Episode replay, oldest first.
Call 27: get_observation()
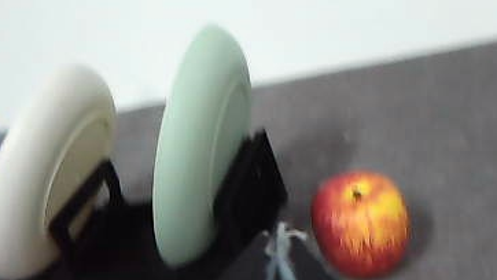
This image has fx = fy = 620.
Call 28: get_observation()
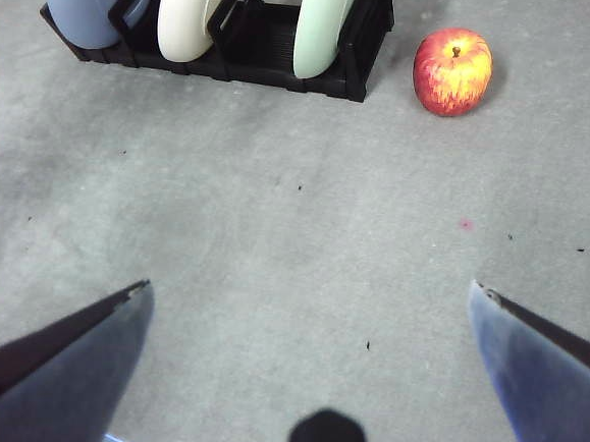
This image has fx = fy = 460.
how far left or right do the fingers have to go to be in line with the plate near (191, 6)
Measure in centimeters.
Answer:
left: 11.8 cm
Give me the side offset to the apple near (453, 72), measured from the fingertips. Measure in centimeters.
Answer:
right: 11.5 cm
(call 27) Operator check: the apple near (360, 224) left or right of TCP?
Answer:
right
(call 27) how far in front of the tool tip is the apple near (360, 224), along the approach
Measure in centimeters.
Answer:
25.7 cm
